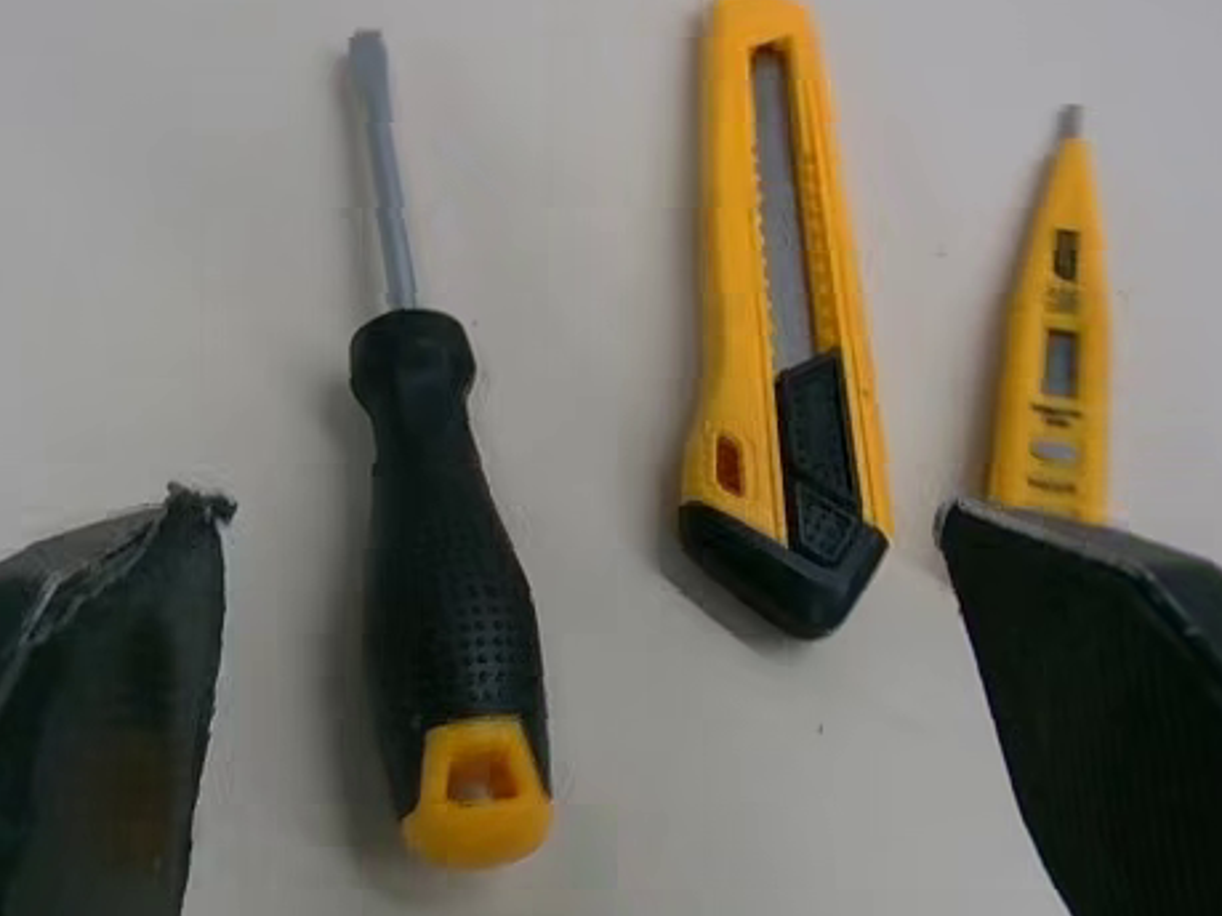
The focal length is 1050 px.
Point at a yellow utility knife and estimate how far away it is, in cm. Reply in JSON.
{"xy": [784, 472], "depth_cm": 17.0}
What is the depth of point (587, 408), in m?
0.188
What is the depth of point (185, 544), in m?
0.088
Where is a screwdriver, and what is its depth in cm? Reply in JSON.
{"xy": [453, 627], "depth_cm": 14.2}
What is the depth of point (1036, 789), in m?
0.084
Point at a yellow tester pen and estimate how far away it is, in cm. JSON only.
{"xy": [1050, 424], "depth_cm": 18.8}
